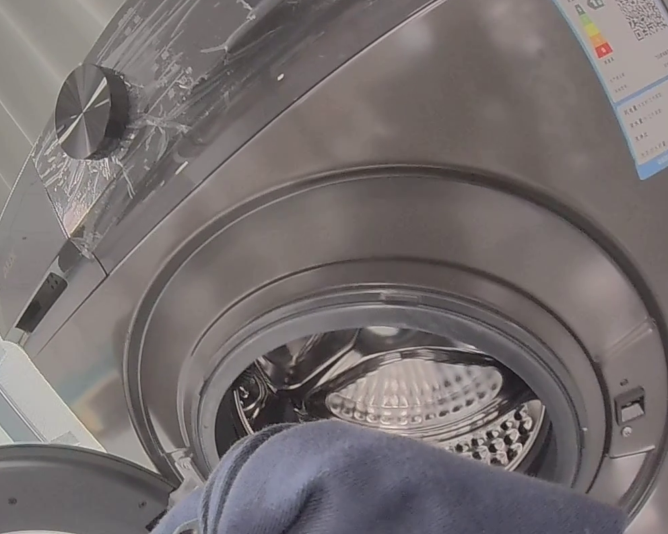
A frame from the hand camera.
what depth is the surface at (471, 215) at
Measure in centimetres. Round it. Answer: 18 centimetres
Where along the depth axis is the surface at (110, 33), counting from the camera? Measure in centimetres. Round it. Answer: 17 centimetres
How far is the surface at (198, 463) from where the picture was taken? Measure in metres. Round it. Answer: 0.29 metres
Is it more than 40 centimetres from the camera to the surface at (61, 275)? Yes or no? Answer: No
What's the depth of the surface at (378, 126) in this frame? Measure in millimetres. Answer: 170 millimetres
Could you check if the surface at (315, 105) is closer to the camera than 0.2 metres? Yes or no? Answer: Yes
